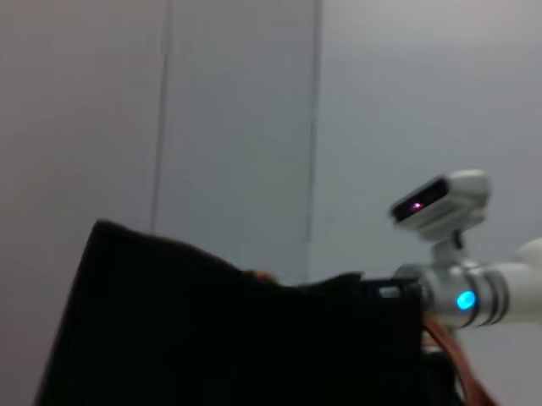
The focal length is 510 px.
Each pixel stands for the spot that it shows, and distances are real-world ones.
Please give distance of pixel [16, 105] from pixel [280, 118].
They're about 50 centimetres apart.
Which is closer to where the photo was taken from, pixel [16, 105] or pixel [280, 118]?
That would be pixel [16, 105].
Estimate depth: pixel [189, 57].
Close to 65 centimetres.
If you measured straight from pixel [85, 203] to pixel [279, 263] with a ruler, what would you get?
approx 42 centimetres
the depth at pixel [85, 203]?
Looks like 51 centimetres.
Compute the depth of pixel [18, 261] in camera coordinates.
Approximately 44 centimetres.
